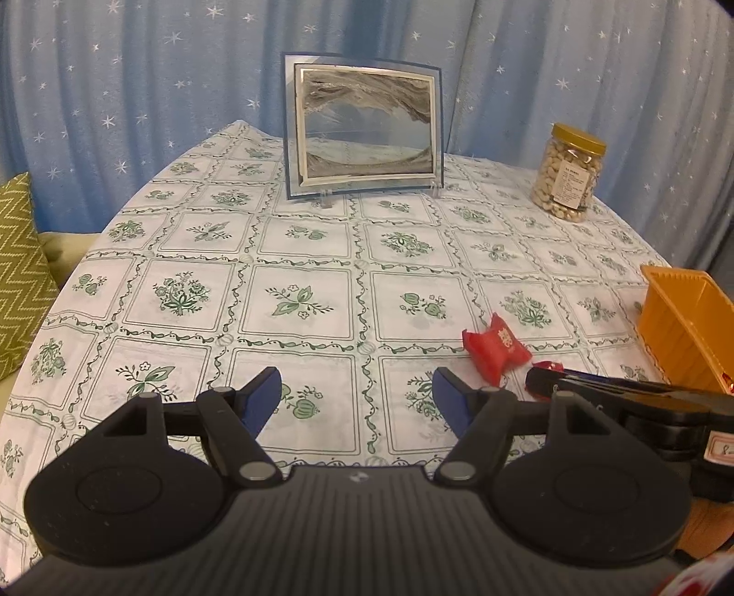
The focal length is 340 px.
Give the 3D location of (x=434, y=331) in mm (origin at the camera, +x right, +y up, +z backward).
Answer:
(59, -32, -260)

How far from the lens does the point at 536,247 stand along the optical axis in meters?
0.38

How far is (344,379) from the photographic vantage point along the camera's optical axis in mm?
219

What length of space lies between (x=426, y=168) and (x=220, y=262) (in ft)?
0.96

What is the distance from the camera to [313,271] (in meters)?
0.29

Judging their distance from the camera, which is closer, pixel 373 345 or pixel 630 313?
pixel 373 345

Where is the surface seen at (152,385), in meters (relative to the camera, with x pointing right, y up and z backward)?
(-0.136, -0.063, -0.191)

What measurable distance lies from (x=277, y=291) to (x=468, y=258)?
0.19 m

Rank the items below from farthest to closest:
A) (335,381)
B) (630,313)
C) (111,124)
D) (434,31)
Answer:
1. (111,124)
2. (434,31)
3. (630,313)
4. (335,381)

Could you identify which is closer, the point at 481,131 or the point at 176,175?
the point at 176,175

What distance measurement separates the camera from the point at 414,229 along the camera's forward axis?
368 mm

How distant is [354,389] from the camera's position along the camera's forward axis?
0.21 m

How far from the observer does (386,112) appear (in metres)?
0.38

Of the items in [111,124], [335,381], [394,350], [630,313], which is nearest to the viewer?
[335,381]

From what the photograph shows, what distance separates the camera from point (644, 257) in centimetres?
40.9

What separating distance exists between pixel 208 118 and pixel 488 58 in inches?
22.71

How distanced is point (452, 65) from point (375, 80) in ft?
0.94

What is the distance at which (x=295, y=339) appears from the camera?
0.782ft

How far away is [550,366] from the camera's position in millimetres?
213

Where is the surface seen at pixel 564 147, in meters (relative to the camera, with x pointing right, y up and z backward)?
(0.309, 0.214, -0.415)

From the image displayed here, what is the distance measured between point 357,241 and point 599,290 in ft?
0.94

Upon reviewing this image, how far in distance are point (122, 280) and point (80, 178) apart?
0.71 meters

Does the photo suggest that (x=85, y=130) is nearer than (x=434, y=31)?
No
